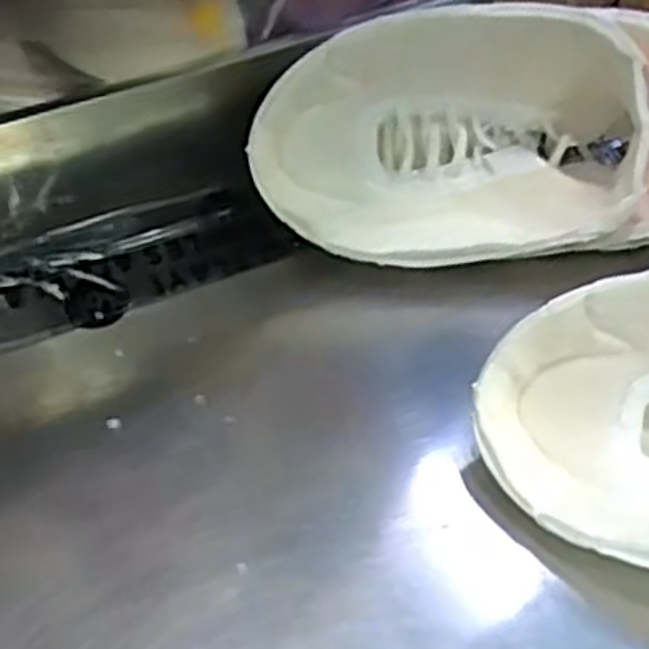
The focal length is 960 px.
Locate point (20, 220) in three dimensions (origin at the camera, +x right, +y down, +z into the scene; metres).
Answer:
(-0.168, -0.058, 0.540)

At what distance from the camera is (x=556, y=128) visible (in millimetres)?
606

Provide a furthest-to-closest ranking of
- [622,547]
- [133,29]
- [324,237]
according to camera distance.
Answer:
1. [324,237]
2. [133,29]
3. [622,547]

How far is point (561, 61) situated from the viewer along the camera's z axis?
56.2 centimetres

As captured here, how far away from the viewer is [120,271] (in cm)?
57.0

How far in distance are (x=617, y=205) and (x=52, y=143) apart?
31.3cm

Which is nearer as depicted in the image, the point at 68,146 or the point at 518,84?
the point at 68,146

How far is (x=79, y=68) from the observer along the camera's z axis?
1.653 ft

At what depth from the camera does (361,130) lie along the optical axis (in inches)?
22.20

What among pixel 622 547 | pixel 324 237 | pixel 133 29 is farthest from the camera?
pixel 324 237

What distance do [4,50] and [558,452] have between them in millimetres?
337

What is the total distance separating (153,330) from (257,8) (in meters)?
0.19

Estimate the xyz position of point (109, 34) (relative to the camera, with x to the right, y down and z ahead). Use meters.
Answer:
(-0.107, -0.145, 0.481)

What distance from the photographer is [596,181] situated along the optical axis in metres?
0.59

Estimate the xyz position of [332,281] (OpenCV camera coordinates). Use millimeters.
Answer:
(5, -26, 568)

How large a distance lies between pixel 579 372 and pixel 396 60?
0.673 feet

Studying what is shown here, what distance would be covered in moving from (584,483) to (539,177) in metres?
0.21

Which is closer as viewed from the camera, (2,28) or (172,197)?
(2,28)

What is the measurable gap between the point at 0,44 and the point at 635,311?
330mm

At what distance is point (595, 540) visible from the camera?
1.392 ft

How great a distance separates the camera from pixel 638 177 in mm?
535

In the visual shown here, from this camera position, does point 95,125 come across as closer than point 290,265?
Yes

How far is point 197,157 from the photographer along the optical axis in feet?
1.89
